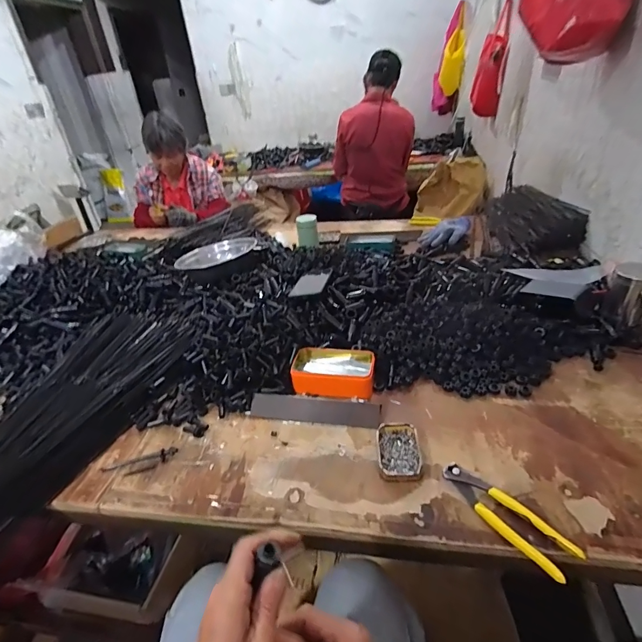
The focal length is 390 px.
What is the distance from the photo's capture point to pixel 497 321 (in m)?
0.72

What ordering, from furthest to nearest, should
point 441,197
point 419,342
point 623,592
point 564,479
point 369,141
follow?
point 441,197 → point 369,141 → point 623,592 → point 419,342 → point 564,479

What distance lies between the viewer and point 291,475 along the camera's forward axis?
556 mm

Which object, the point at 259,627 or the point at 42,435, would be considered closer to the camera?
the point at 259,627

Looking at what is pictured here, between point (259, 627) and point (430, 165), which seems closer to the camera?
point (259, 627)

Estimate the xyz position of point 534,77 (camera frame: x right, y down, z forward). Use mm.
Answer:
(709, -807, 1283)

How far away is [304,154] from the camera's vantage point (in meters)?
2.43

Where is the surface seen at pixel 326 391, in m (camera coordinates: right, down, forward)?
(0.009, 0.124, 0.679)

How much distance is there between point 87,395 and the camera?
69.1cm

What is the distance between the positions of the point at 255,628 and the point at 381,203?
5.975 ft

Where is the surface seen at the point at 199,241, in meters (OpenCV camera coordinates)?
(-0.357, -0.233, 1.142)

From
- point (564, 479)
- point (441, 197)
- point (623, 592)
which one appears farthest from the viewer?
point (441, 197)

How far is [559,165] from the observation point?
3.788 ft

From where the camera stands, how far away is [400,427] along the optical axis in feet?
1.92

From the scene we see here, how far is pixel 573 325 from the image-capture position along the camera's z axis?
0.73 metres

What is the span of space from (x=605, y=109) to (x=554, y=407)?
725mm

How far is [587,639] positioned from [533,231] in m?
0.95

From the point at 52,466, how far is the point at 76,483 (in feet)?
0.18

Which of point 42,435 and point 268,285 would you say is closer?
point 42,435

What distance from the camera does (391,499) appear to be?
509 mm

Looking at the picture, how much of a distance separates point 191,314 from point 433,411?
1.884 ft

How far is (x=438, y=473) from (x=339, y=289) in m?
0.45

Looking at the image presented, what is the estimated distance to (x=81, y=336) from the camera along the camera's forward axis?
85.3 centimetres
